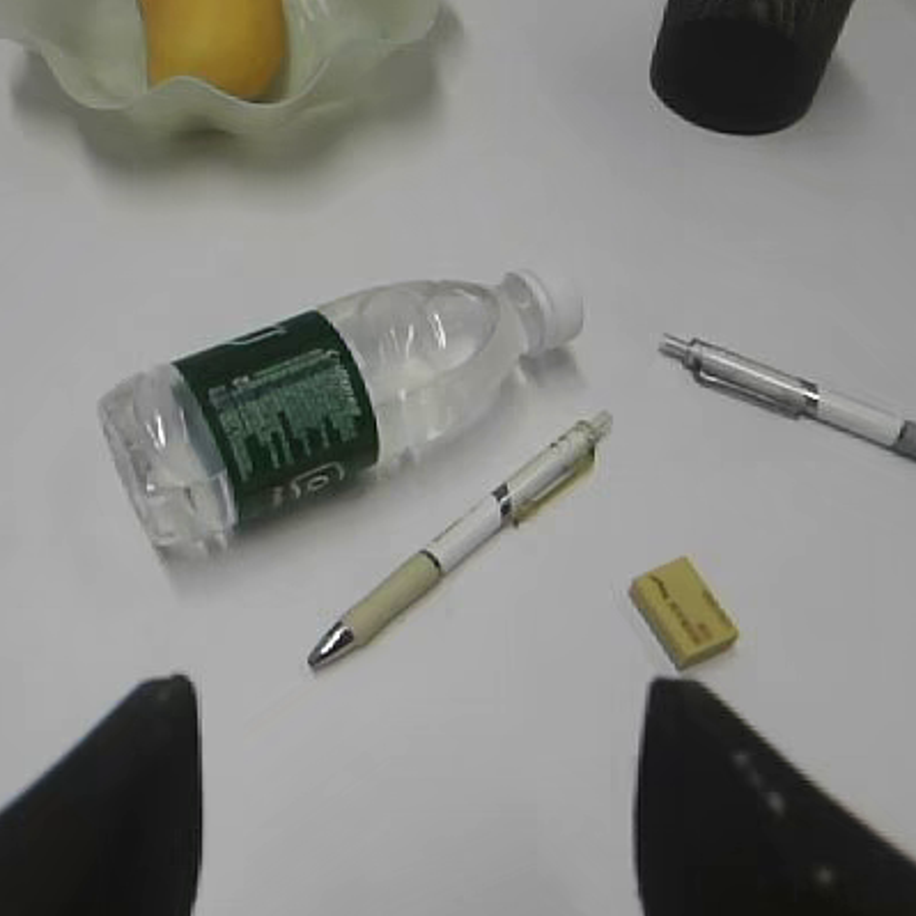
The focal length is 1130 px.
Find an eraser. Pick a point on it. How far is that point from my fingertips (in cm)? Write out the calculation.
Where the fingertips would meet: at (416, 788), depth ≈ 12.0 cm
Eraser: at (685, 614), depth ≈ 37.2 cm
Ahead = object depth - fingertip depth = 37.2 - 12.0 = 25.2 cm
Right of the fingertips ≈ 9.4 cm
Down from the fingertips ≈ 1.7 cm
Total distance = √(ahead² + right² + down²) = √(25.2² + 9.4² + 1.7²) = 26.9 cm
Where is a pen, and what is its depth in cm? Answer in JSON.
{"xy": [460, 540], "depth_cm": 38.9}
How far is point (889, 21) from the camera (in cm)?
58.0
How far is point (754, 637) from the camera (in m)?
0.379
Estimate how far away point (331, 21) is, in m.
0.560
